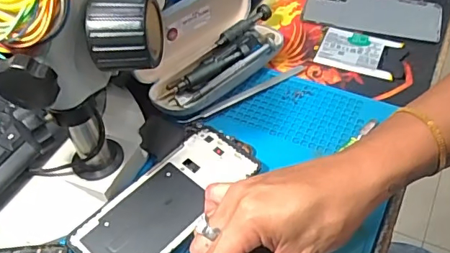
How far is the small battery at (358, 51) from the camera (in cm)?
51.9
